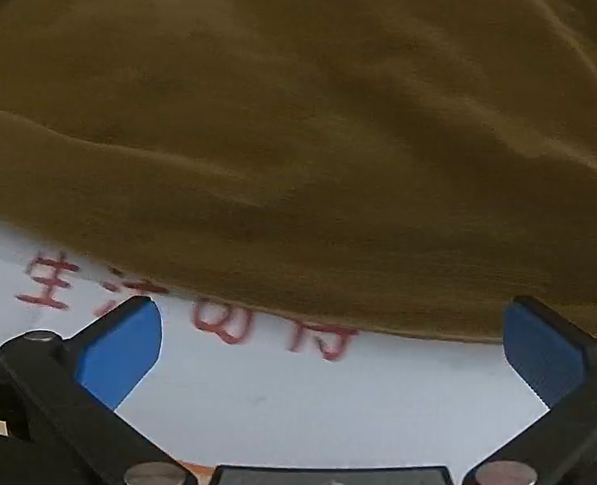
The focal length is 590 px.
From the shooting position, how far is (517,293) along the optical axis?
208 millimetres

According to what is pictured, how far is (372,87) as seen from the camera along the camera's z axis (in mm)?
255

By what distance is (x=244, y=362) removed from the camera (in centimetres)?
20.8

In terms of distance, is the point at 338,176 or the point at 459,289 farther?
the point at 338,176

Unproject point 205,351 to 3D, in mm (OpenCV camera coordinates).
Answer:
(-33, 39, 210)

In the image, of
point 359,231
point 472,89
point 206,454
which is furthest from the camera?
point 472,89

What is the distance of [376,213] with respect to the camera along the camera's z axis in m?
0.227

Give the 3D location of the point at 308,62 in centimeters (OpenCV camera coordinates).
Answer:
(0.4, -8.0, 25.9)

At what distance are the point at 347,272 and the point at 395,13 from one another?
0.466 ft

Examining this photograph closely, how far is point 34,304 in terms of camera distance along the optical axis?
0.219 metres

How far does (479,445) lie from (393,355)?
0.147 ft

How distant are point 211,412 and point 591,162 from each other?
7.09 inches

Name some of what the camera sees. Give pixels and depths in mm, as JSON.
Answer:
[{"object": "olive-brown garment", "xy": [285, 125], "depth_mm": 247}]

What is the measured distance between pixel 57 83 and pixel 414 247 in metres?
0.174

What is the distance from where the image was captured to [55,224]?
0.741 ft

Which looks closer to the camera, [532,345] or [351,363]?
[532,345]

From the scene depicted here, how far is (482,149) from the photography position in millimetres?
236

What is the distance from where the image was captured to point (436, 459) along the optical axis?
0.616ft
